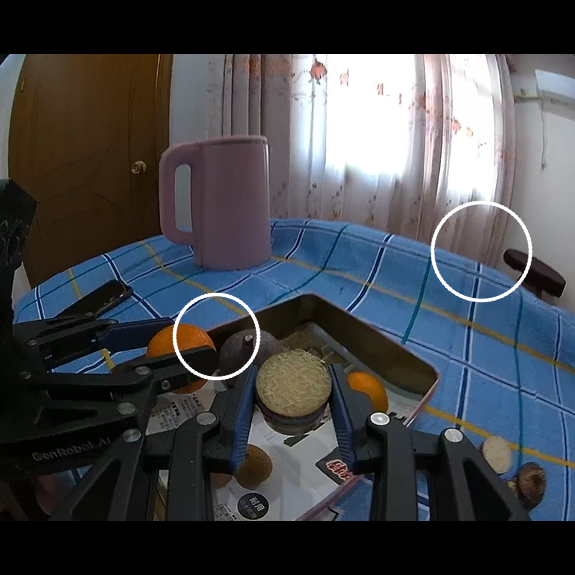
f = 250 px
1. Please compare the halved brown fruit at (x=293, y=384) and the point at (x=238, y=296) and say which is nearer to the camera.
The halved brown fruit at (x=293, y=384)
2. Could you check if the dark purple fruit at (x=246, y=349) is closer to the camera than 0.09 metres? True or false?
False
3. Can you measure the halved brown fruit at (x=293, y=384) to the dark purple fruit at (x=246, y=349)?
0.075 metres
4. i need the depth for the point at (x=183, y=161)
0.319 metres
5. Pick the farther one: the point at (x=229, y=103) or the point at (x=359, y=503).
The point at (x=229, y=103)
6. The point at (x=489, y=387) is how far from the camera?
0.178 metres
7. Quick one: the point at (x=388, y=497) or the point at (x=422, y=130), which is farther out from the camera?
The point at (x=422, y=130)
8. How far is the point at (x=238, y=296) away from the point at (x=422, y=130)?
1.306 metres
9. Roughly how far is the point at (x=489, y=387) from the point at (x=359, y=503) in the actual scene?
0.178 metres
